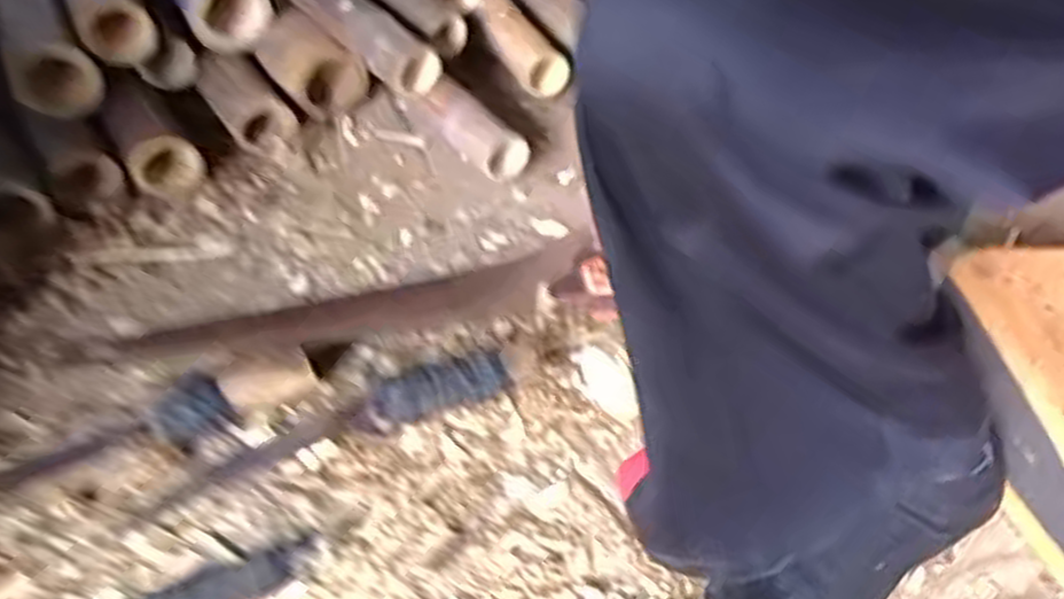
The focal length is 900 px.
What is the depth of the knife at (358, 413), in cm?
67.5
